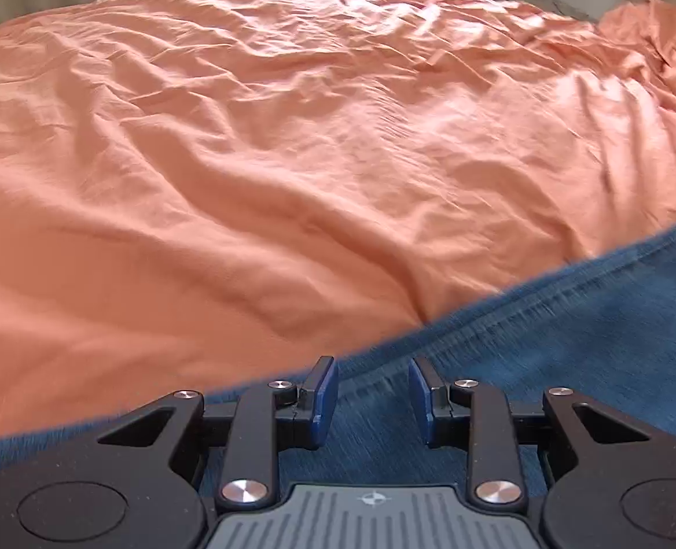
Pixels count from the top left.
Estimate the distance that separates the wide bed at pixel <267, 154> and the bedsheet at pixel <312, 154>.

3.0 cm

Kindly provide the distance between the surface at <241, 313> and the surface at <589, 218>.

23.0 cm

The bedsheet at pixel <312, 154> — depth?

27.9 cm

From the camera, how far is the wide bed at pixel <267, 154>?

27.6 cm

which of the surface at <87, 317> and the surface at <222, 39> does the camera see from farther away

the surface at <222, 39>

